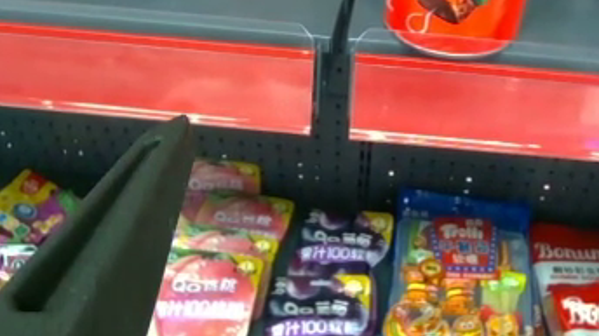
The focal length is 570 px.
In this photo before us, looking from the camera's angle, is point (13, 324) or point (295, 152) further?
point (295, 152)

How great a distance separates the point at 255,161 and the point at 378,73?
0.491m

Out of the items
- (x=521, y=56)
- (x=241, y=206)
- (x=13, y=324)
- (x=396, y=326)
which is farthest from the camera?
(x=241, y=206)

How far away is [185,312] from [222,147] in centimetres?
22.8

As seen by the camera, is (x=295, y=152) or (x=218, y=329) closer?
(x=218, y=329)

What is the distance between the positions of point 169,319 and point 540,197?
1.471 ft

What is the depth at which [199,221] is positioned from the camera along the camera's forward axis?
0.677 meters

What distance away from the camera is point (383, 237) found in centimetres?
65.5

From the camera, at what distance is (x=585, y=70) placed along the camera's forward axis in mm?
238

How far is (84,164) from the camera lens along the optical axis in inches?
30.65

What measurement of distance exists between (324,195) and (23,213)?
1.162ft

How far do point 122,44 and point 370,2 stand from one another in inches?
4.70

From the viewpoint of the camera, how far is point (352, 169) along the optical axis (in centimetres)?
71.0

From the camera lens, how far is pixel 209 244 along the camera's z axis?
2.095ft

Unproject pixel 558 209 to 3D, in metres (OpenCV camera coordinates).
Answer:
(0.323, 0.053, 0.680)

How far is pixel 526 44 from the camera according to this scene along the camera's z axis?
25.0 centimetres

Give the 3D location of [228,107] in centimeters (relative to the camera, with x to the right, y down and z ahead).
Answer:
(-3.2, -2.8, 26.9)

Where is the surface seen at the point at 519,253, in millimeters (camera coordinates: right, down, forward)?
(249, 97, 622)

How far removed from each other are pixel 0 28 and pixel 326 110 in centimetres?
15.6

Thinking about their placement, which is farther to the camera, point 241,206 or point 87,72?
point 241,206

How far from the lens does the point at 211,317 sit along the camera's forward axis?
1.893 ft

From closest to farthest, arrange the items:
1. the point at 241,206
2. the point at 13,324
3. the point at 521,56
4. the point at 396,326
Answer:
the point at 13,324 → the point at 521,56 → the point at 396,326 → the point at 241,206

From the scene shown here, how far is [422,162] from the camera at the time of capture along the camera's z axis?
684 mm
